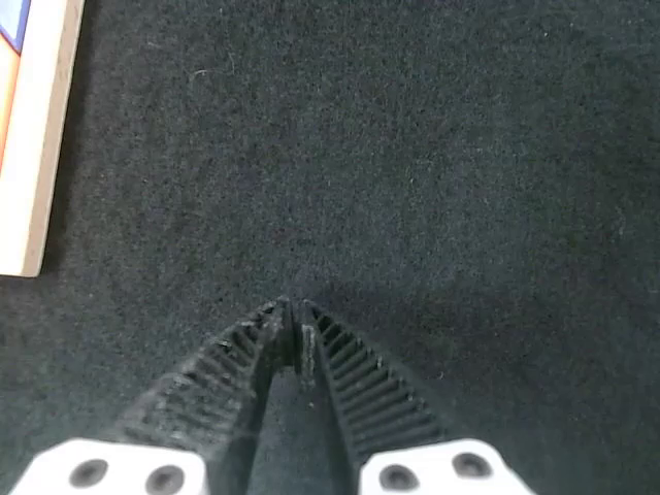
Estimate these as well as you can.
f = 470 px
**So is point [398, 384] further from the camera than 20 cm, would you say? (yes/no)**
No

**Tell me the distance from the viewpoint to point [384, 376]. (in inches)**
3.9 in

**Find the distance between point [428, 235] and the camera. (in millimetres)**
141 mm

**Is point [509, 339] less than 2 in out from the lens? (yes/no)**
No

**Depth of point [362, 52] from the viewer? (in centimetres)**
14.6 cm

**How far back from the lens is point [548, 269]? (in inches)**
5.6 in

